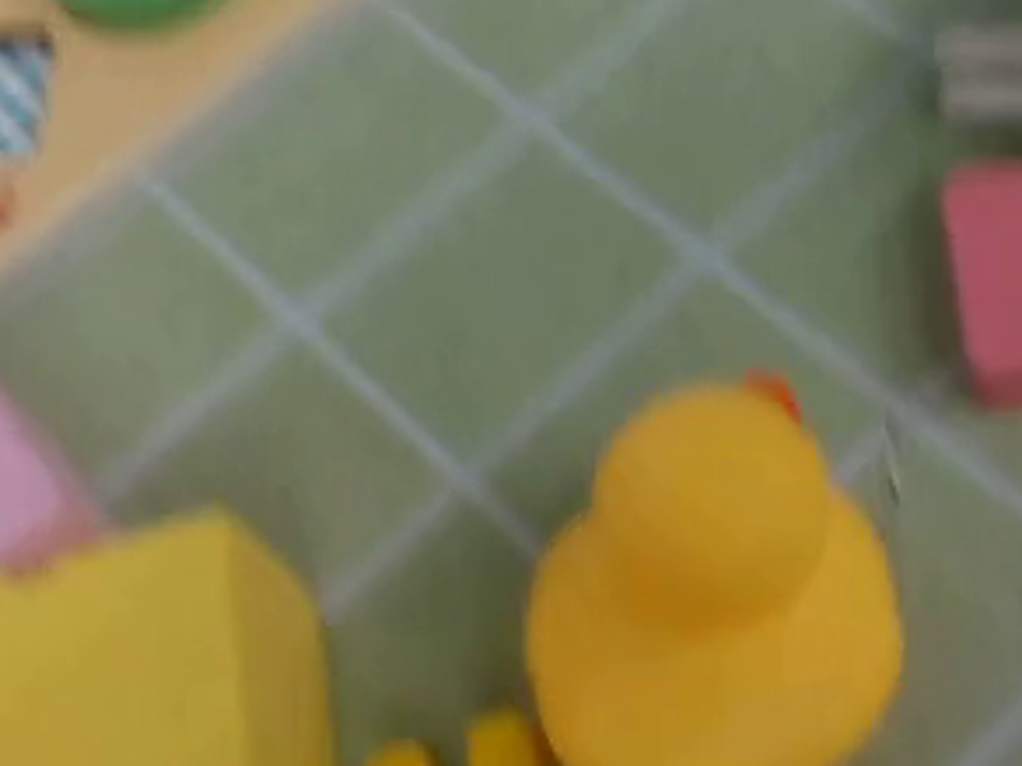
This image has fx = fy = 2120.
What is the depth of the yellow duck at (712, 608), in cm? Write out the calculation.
Physical span ≈ 4.9 cm
Endpoints: (540, 720), (863, 511)
Apparent span = √((863 - 540)² + (720 - 511)²) = 385 px
Distance from the camera = focal length × physical span / apparent span = 2120 × 4.9 / 385 = 27.0 cm
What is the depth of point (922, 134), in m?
0.330
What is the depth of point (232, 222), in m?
0.348
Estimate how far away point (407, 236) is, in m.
0.338
